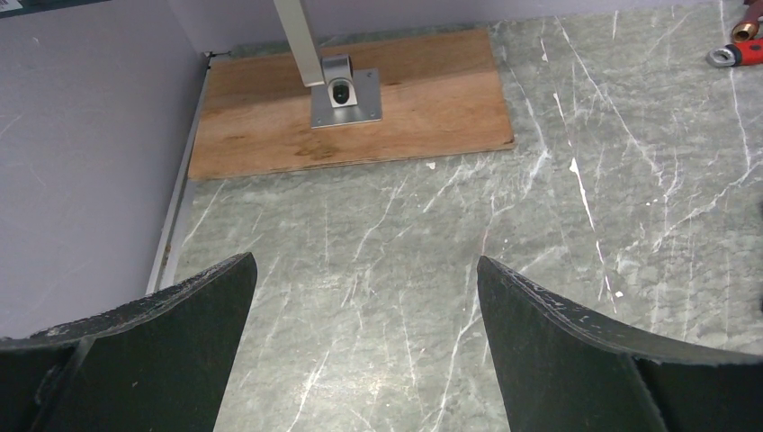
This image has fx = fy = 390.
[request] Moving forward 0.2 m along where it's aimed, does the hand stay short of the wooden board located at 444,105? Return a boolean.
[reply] True
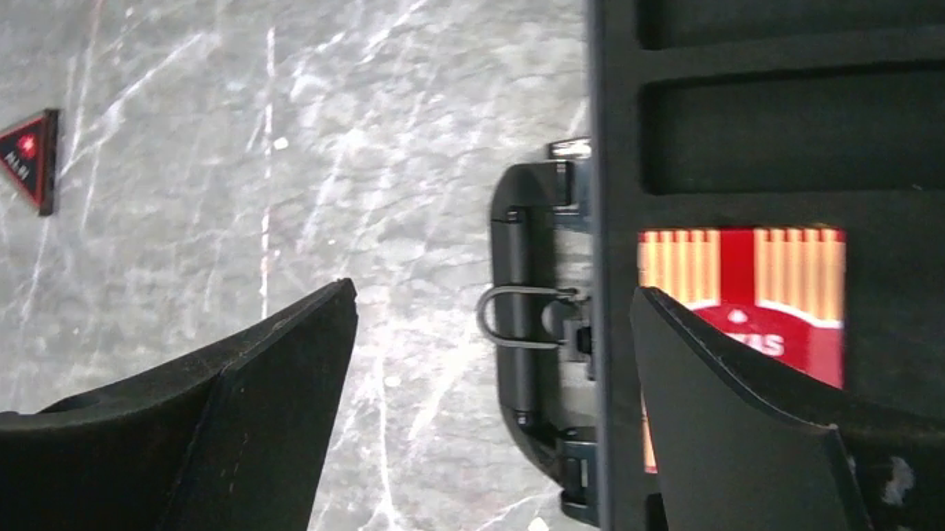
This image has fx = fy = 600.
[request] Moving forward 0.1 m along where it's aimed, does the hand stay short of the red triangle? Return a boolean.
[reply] True
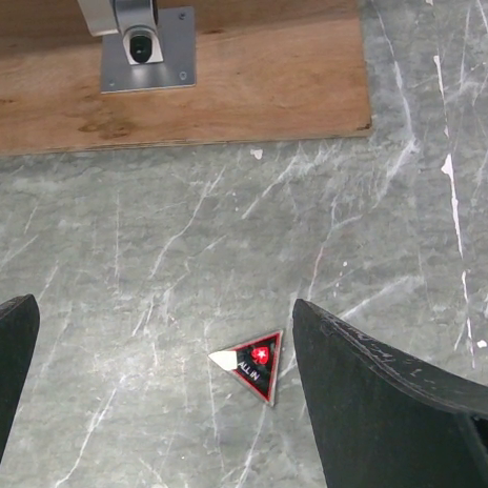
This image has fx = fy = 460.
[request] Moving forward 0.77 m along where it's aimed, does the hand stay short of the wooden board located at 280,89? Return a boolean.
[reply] False
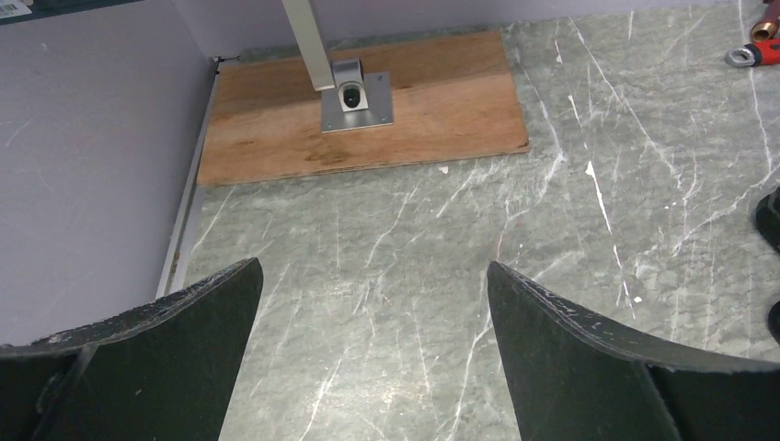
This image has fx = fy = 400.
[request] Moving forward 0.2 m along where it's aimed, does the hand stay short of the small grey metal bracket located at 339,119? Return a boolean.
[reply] True
